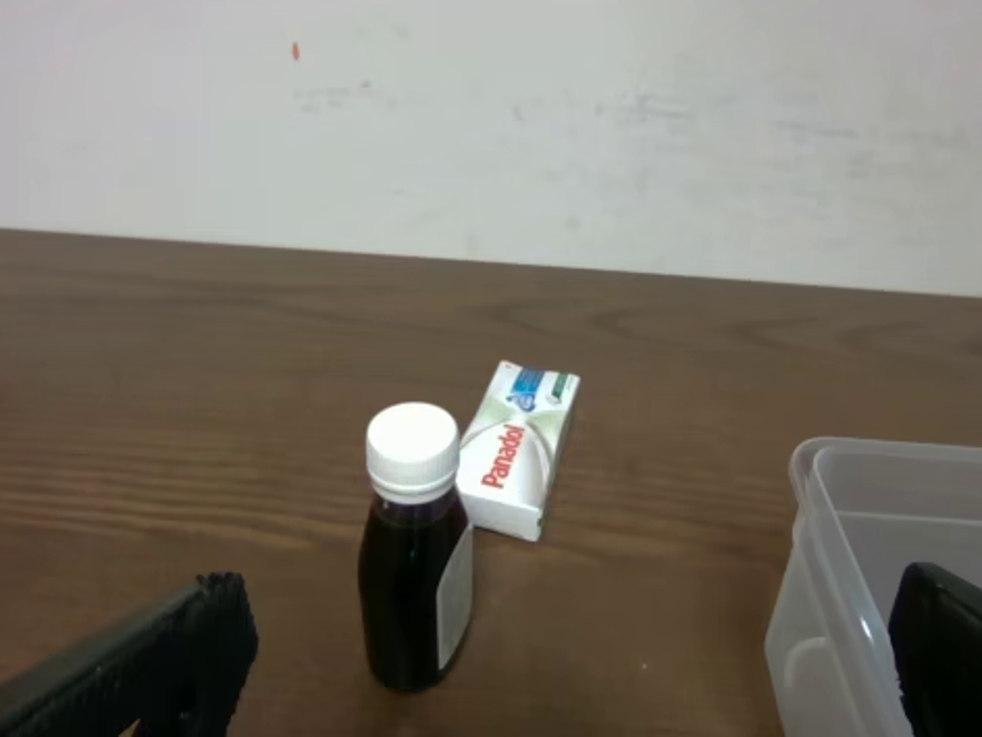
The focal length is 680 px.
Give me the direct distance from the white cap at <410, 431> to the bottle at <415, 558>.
4.3 cm or so.
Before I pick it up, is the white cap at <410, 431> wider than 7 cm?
no
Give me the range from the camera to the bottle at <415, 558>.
About 22.4 cm.
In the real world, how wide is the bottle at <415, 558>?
Maybe 4.0 cm.
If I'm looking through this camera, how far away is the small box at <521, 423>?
That's 36.6 cm.
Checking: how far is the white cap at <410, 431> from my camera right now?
About 21.9 cm from the camera.
